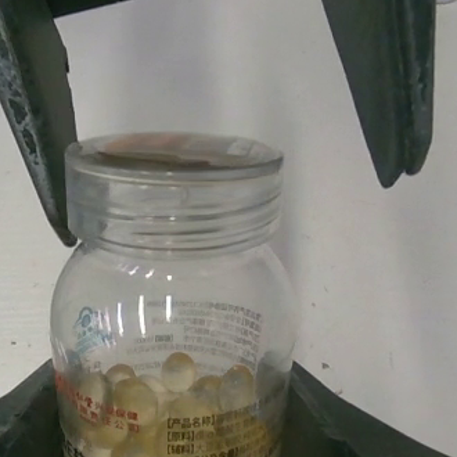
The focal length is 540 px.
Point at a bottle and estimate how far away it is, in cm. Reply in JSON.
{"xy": [175, 321], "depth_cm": 9.3}
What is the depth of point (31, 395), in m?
0.109
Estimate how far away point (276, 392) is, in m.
0.107
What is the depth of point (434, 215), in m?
0.321
